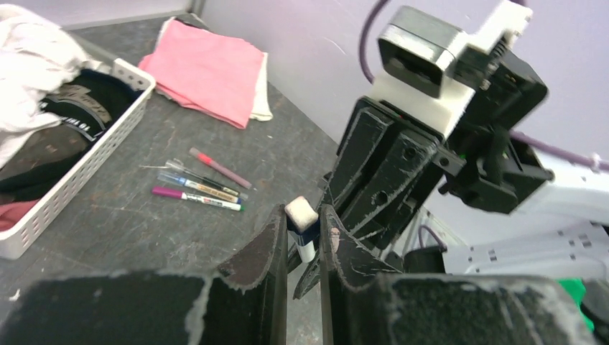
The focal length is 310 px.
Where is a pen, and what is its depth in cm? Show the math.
Location: (159, 190)
Endpoints: (152, 189), (243, 207)
Apparent size = √((243 - 152)² + (207 - 189)²) = 93 px
True size ≈ 13.8 cm
Depth = focal length × true size / apparent size = 310 × 13.8 / 93 = 46.0 cm
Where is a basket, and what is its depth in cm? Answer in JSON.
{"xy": [19, 236], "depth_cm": 30.8}
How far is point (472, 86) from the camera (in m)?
0.17
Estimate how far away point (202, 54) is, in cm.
63.5
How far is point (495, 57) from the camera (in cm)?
15.9
